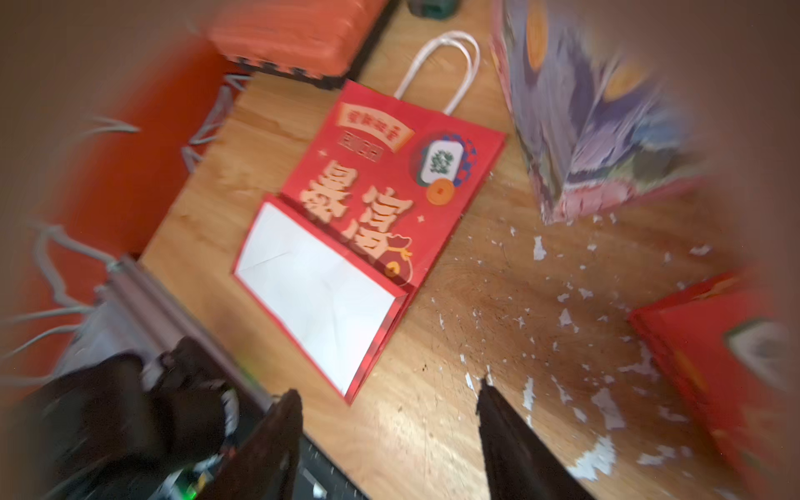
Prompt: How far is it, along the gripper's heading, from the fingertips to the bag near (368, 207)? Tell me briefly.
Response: About 224 mm, forward only.

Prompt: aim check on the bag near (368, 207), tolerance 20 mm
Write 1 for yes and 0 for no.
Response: 0

